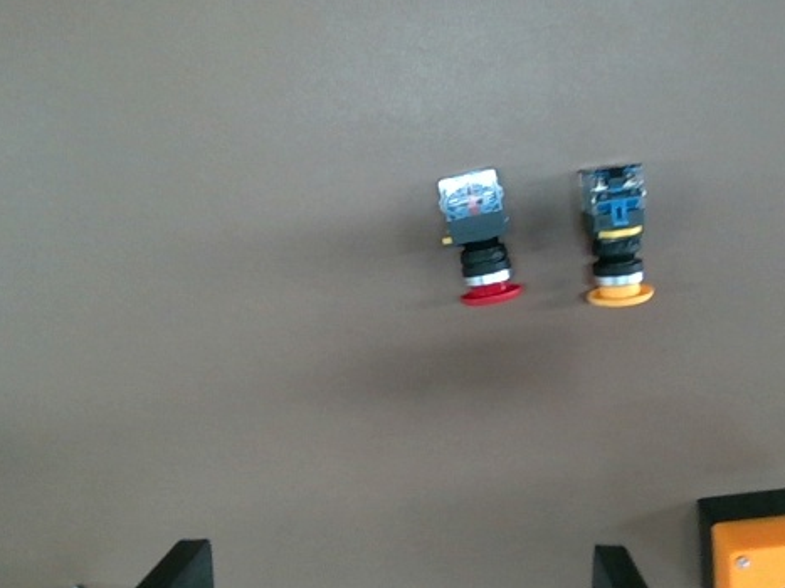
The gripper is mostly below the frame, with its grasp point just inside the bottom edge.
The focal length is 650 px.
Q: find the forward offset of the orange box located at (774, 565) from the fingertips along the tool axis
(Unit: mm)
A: 212
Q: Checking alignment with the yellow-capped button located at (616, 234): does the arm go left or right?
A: right
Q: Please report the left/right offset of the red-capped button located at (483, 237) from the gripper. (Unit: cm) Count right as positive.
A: 3.1
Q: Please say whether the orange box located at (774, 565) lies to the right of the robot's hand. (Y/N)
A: Y
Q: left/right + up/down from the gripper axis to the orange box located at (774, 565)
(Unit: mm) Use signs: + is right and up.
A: [207, -111]
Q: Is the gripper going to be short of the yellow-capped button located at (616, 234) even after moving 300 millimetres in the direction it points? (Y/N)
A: N
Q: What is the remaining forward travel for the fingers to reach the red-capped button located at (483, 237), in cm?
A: 22.1
